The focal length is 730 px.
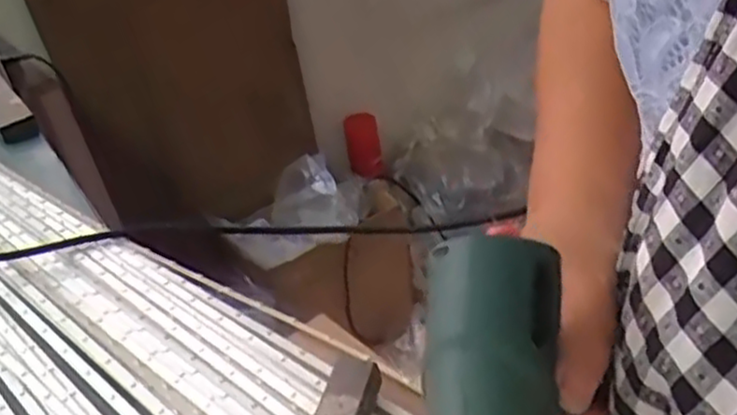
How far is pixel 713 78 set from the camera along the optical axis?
22.6 centimetres

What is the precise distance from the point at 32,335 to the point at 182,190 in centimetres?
80.7

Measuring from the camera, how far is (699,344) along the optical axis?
220 millimetres

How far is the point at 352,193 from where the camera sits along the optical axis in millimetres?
1252

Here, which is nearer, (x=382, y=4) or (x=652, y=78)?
(x=652, y=78)

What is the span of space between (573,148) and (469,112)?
37.90 inches

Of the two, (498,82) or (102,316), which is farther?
(498,82)

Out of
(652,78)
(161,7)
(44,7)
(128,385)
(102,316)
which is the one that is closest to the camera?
(652,78)

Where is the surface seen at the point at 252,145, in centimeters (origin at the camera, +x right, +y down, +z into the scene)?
(-19.9, -10.7, 125.3)

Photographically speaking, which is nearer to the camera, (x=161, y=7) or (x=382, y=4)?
(x=161, y=7)

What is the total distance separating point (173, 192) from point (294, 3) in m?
0.36

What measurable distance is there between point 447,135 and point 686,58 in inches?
42.91

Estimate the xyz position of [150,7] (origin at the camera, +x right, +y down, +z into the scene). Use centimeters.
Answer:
(-26.7, -24.4, 89.4)

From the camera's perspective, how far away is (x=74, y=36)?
0.83 m

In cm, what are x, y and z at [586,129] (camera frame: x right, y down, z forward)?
(10.6, -3.8, 35.5)

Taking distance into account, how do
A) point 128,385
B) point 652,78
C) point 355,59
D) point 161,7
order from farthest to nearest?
point 355,59 → point 161,7 → point 128,385 → point 652,78

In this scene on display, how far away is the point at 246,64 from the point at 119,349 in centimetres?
81.9

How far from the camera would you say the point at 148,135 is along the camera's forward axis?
1.07 meters

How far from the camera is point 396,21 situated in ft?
4.21

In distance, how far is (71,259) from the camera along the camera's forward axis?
45.6 centimetres

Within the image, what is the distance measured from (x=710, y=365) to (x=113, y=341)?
0.970ft

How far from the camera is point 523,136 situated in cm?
132.0

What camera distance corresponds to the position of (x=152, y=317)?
406mm
